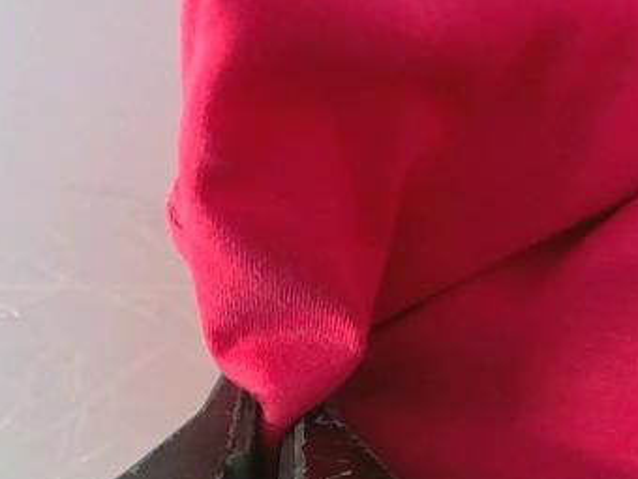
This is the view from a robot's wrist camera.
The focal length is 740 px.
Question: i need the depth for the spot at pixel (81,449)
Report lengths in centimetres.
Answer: Its depth is about 27.8 centimetres.

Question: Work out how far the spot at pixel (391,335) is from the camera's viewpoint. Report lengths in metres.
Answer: Close to 0.152 metres.

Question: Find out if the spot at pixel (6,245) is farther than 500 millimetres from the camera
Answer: no

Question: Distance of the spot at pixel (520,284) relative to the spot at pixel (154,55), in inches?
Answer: I get 7.1 inches.

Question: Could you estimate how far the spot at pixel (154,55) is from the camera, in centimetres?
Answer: Roughly 28.3 centimetres from the viewpoint.

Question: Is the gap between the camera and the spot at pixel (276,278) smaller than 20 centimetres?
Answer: yes

